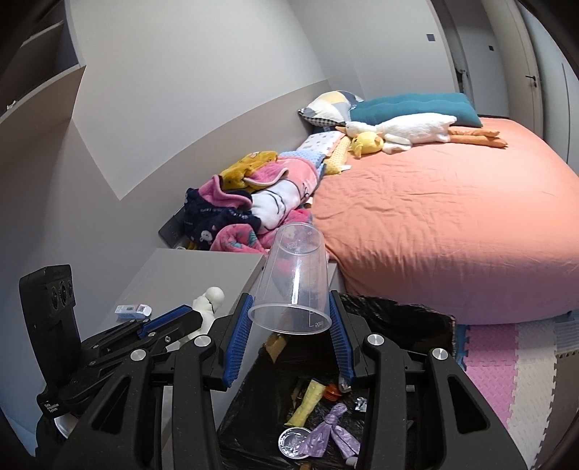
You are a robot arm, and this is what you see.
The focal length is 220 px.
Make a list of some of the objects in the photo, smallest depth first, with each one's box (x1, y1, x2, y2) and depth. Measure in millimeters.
white figurine: [178, 287, 224, 347], 196 mm
yellow wrapper: [286, 380, 326, 427], 428 mm
pink blanket: [210, 209, 312, 254], 603 mm
yellow plush toy: [220, 151, 278, 191], 764 mm
white goose plush toy: [336, 113, 457, 154], 1106 mm
yellow plush toy: [350, 131, 384, 159], 1151 mm
teal pillow: [350, 93, 482, 128], 1358 mm

